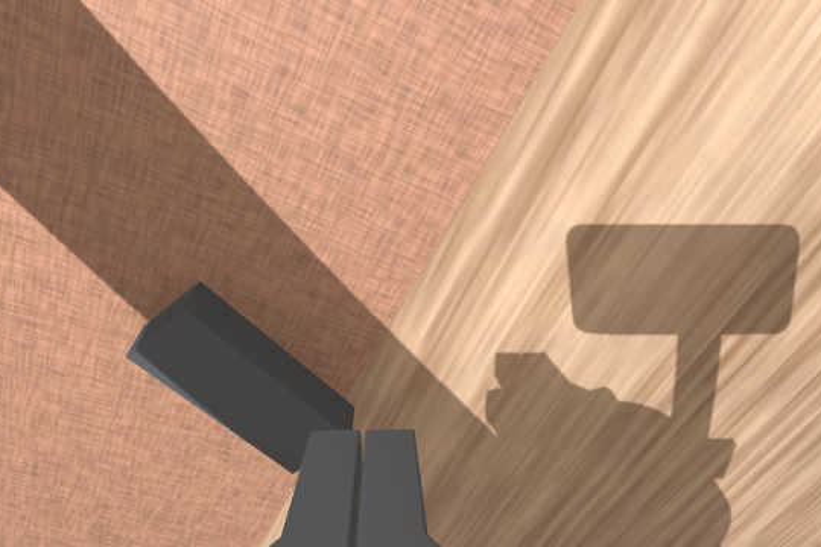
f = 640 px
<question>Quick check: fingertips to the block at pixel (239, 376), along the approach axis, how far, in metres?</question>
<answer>0.10 metres.</answer>
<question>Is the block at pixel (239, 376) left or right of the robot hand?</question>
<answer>Left.</answer>
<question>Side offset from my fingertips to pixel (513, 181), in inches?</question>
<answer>Right 2 inches.</answer>
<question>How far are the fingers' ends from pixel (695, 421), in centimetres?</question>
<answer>22 centimetres.</answer>
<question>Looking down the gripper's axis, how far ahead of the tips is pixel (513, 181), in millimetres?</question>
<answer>123 millimetres.</answer>
